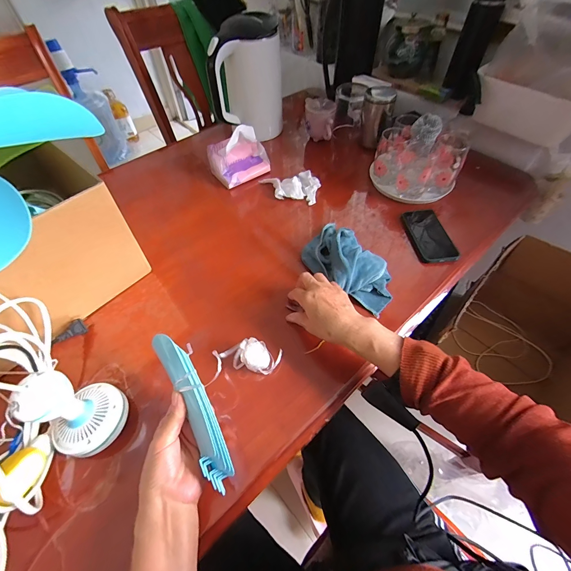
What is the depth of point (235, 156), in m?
0.650
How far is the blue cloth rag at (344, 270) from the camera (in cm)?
52.6
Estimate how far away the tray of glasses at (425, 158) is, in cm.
65.8
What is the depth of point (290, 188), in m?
0.666
